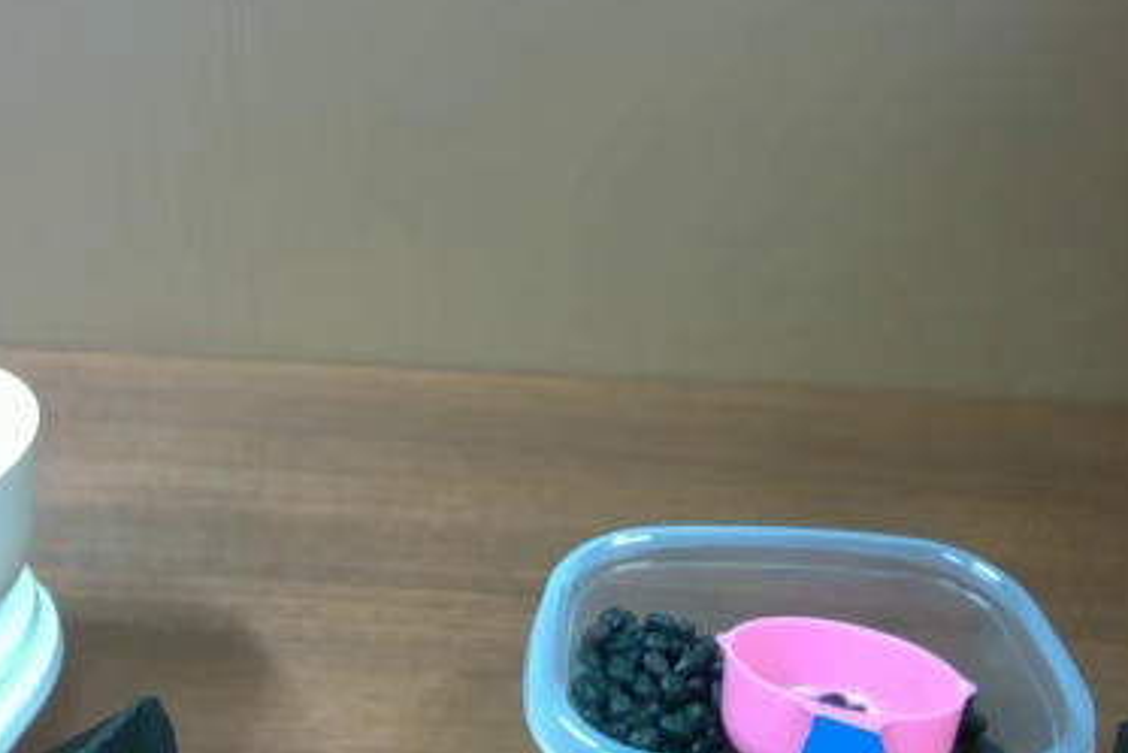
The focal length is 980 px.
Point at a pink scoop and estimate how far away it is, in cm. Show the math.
Pixel: (802, 660)
Edge pixels: (725, 690), (970, 697)
Size in the image = sqrt((970 - 725)^2 + (697 - 690)^2) = 245 px
Physical size: about 7.5 cm
Depth = focal length * physical size / size in the image = 980 * 7.5 / 245 = 30.0 cm
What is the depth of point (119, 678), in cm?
36.0
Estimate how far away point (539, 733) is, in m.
0.259
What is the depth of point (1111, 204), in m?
0.595
